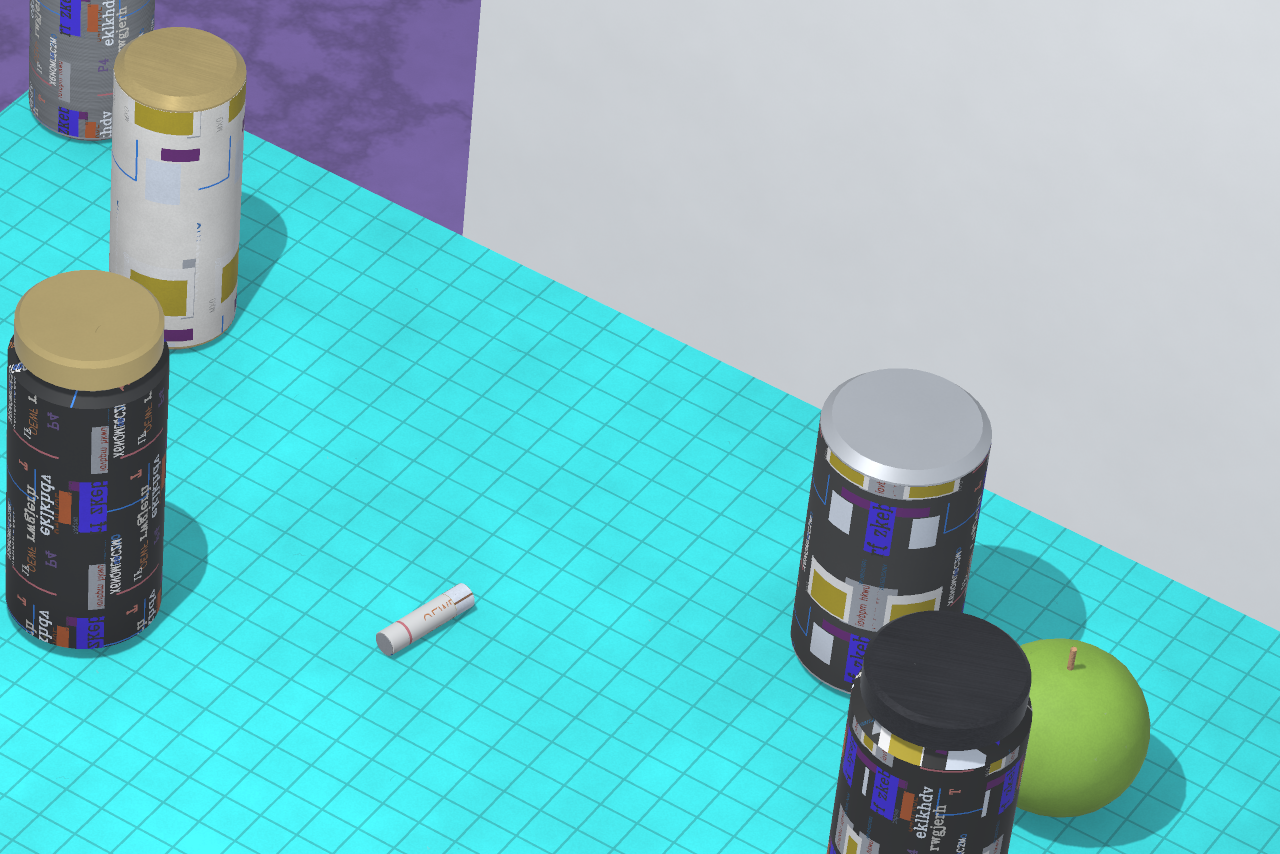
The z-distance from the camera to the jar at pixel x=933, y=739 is 2.0m.
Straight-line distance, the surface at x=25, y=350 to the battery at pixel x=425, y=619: 0.2m.
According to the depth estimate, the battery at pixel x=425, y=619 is 2.2m from the camera.
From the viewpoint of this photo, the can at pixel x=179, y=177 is 2.2m away.
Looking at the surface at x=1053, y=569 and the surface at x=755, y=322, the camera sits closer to the surface at x=1053, y=569.
